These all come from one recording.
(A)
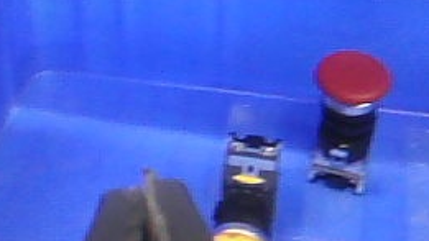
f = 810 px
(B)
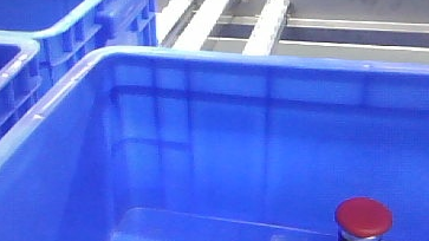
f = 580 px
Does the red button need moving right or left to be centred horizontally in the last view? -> Left.
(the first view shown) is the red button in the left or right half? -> Right.
